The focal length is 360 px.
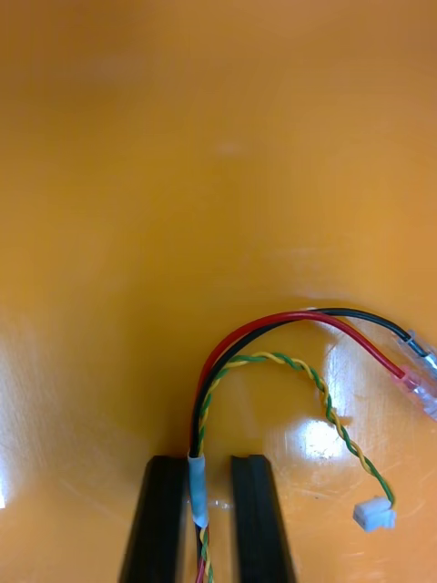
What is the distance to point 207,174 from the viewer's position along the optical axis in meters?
0.079

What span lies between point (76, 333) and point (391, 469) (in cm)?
9.7

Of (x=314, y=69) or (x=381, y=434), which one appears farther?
(x=381, y=434)

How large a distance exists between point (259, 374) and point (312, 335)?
0.017 meters

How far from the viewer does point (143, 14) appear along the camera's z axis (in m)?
0.070

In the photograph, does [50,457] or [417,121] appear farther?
[50,457]

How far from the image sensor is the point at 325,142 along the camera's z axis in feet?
0.257

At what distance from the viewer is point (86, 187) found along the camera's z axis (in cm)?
7.9

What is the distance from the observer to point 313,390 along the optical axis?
96 mm

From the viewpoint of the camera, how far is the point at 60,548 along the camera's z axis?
0.358 ft

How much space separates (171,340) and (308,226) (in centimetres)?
4.3

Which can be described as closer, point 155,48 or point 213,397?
point 155,48

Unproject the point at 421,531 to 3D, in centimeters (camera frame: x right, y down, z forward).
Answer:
(6.7, 7.6, 11.2)

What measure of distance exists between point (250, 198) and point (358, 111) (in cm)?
2.9

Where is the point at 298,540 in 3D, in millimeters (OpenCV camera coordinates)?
(27, 78, 111)

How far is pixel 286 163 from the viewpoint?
0.260 feet

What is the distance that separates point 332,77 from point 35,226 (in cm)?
7.2

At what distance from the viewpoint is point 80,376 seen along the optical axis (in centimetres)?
9.2

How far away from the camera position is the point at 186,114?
7.6cm

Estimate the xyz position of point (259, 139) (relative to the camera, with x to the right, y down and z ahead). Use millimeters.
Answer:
(11, -33, 78)

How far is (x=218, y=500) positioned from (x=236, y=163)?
0.307ft
